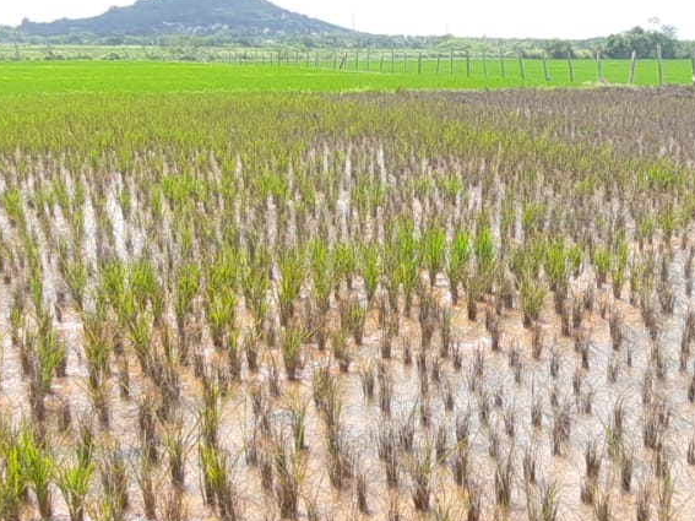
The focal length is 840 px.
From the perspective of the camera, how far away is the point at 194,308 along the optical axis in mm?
6489

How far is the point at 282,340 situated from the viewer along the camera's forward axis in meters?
5.69

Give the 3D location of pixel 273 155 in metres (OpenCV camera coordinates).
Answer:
(-0.92, -1.51, 13.17)

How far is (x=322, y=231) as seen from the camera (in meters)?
8.22

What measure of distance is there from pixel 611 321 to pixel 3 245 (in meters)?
5.31

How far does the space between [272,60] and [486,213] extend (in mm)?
62618

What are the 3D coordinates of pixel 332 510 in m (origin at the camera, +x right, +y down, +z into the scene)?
(-0.04, 1.09, 3.79)

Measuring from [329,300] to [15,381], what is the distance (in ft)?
6.56

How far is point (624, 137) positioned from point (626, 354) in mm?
10841

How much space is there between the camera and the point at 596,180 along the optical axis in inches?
414

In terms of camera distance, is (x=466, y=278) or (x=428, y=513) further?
(x=466, y=278)

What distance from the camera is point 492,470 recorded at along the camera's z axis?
400 centimetres

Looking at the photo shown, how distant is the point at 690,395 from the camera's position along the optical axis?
459 centimetres

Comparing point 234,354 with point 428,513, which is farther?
point 234,354

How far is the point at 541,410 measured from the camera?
451cm

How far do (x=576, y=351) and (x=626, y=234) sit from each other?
305 cm

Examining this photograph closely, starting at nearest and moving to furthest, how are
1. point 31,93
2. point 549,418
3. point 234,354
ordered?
point 549,418
point 234,354
point 31,93

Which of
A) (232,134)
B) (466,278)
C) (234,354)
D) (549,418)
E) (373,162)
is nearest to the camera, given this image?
(549,418)

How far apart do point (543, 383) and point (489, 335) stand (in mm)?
903

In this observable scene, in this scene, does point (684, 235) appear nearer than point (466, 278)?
No

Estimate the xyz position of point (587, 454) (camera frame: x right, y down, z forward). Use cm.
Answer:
(116, 95, 394)

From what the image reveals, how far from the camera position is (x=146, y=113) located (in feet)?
63.3

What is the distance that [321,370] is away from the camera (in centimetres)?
507
